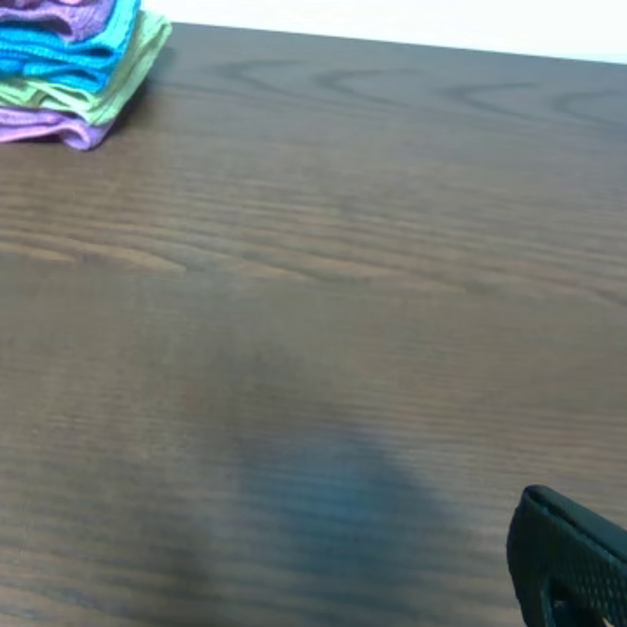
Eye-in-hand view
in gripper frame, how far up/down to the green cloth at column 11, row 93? The gripper should go 41 mm up.
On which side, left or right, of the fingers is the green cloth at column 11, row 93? Left!
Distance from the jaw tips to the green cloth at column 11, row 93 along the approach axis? I'd say 314 mm.
